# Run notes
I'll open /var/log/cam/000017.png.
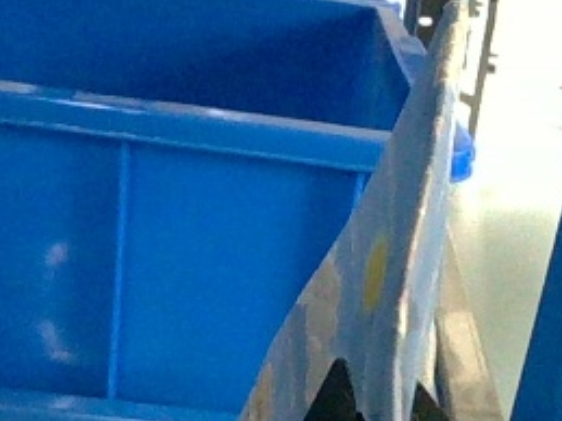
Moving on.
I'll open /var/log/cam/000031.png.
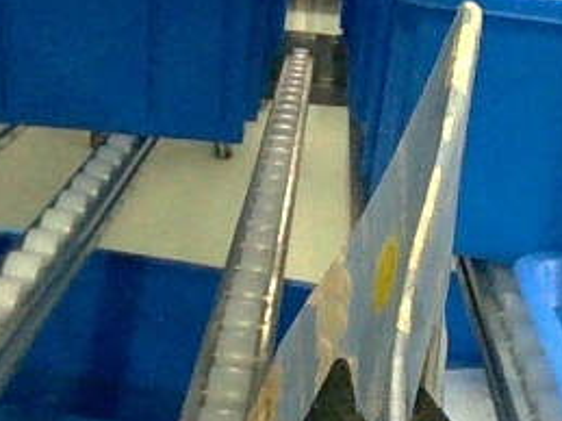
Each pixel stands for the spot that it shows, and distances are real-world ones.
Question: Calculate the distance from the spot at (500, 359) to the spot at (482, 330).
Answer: 3.0 cm.

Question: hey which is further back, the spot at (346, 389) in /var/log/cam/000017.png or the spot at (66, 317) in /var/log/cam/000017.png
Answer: The spot at (66, 317) in /var/log/cam/000017.png.

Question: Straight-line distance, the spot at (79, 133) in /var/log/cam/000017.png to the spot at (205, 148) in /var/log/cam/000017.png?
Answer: 5.2 cm.

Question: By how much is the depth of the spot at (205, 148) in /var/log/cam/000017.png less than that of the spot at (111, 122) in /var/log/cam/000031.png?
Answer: 41.2 cm.

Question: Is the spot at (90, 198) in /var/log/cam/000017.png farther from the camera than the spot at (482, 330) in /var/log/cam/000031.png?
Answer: Nope.

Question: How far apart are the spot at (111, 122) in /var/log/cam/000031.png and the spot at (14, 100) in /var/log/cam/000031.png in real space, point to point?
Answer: 8.8 cm.

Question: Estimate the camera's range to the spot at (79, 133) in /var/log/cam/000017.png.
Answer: 35.6 cm.

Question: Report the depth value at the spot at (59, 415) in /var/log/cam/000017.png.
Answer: 40.3 cm.

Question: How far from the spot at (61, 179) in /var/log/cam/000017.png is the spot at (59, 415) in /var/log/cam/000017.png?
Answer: 11.4 cm.

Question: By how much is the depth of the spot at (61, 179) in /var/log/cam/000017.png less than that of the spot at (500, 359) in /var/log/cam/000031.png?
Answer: 8.2 cm.

